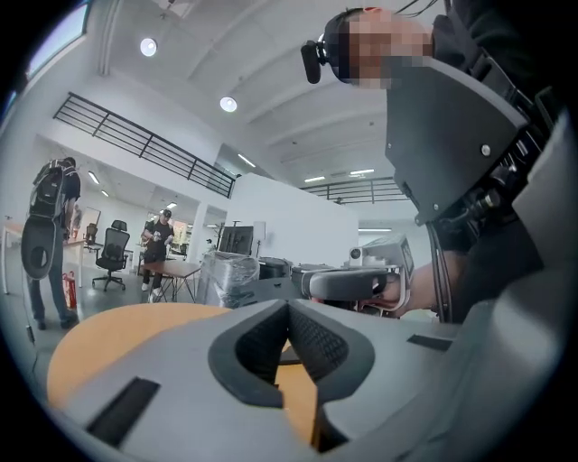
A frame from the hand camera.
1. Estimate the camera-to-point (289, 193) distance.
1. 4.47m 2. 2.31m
1
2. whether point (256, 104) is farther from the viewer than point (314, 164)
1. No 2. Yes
1
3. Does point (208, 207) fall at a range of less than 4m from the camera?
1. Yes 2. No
2
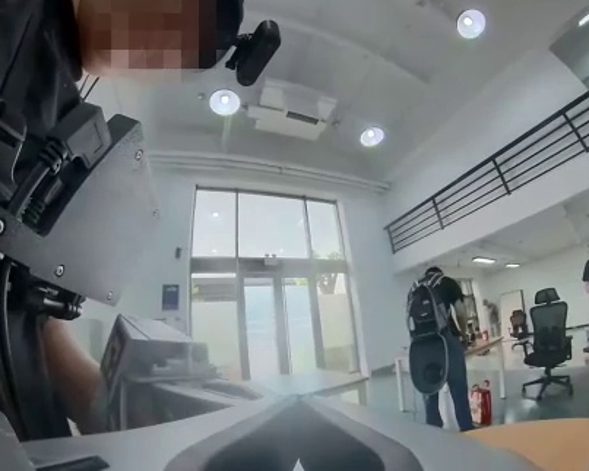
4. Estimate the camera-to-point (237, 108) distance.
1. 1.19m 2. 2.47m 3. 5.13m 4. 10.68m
3
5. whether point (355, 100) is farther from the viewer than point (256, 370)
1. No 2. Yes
2
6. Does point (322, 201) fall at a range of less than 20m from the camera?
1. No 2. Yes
2
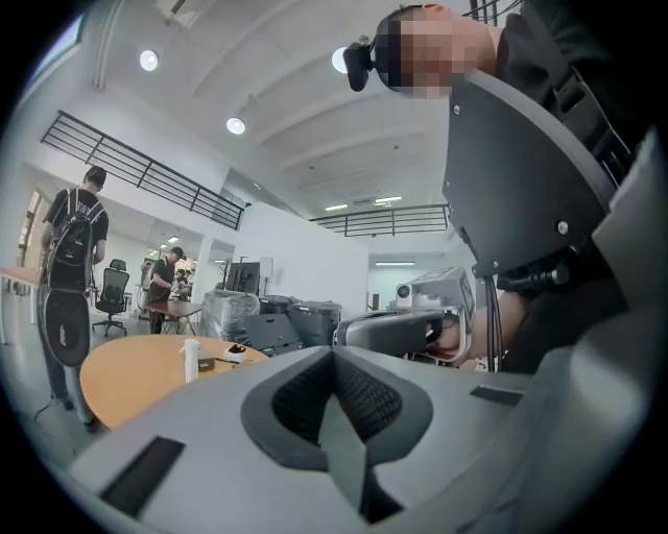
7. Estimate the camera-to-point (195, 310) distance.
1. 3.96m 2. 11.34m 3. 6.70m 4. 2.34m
4
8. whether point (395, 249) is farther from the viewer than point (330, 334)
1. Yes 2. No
1
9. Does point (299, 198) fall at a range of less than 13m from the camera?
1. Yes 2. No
1
